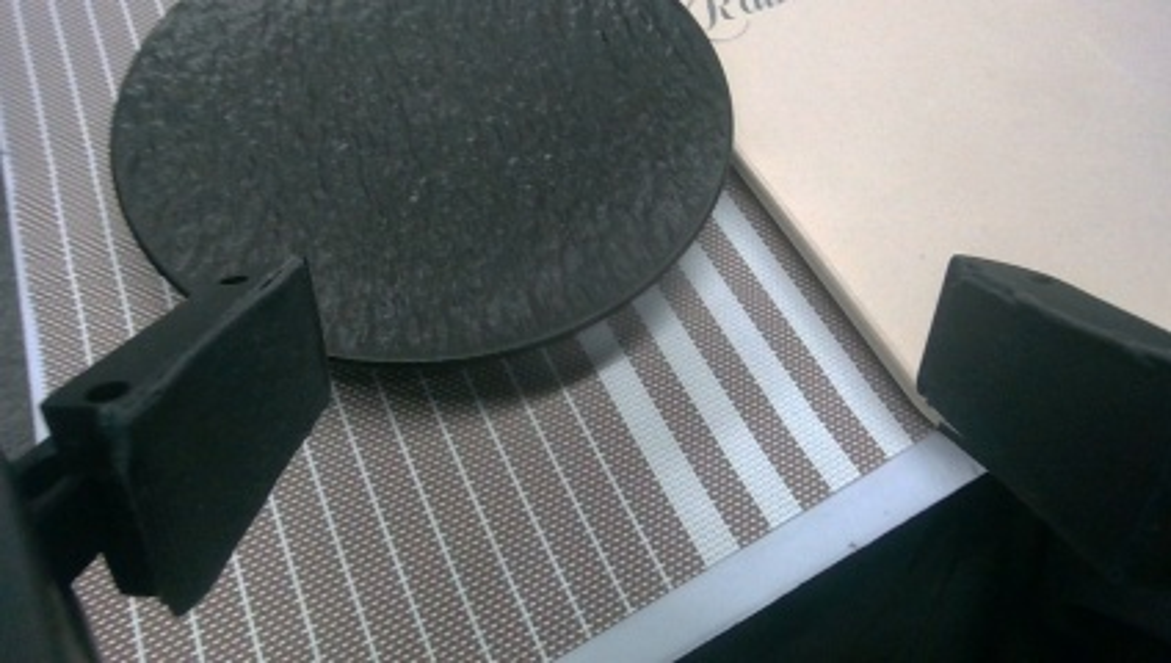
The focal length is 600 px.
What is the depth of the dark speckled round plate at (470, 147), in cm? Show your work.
Actual span ≈ 19.3 cm
Edges: (117, 180), (722, 180)
Span in the image = 722 − 117 = 605 px
Depth = focal length × actual span ÷ span in the image = 600 × 19.3 ÷ 605 = 19.1 cm
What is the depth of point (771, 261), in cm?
21.3
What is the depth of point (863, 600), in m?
0.17
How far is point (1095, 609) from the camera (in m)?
0.17
